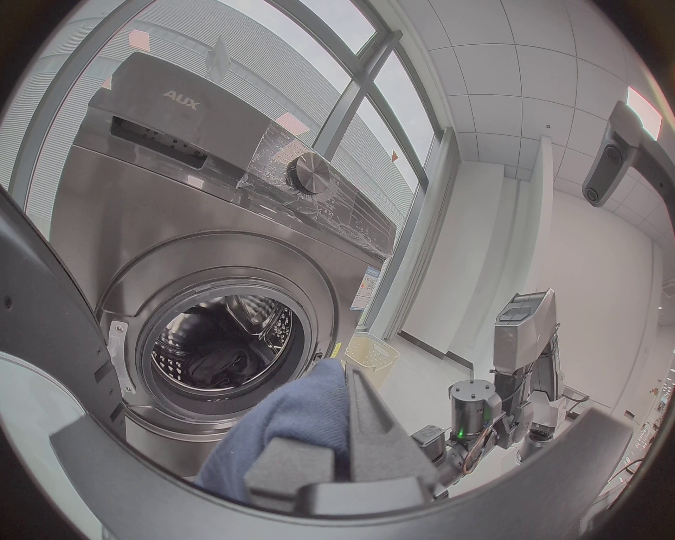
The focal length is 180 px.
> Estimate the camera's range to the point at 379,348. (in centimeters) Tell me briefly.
Measured from the camera, the point at 379,348 is 99.3cm away.
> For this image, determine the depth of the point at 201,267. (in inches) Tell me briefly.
The distance between the lens and the point at 201,267 is 7.7in.
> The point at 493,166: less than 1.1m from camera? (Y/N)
N.
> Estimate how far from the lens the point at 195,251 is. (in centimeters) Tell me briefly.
The distance from the camera to the point at 195,251 is 18.4cm.
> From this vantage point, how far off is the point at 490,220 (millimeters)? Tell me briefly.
The camera is separated from the point at 490,220 by 1973mm.
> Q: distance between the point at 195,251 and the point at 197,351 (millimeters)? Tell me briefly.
Measured in 3D, the distance from the point at 195,251 to the point at 197,351 is 409mm.
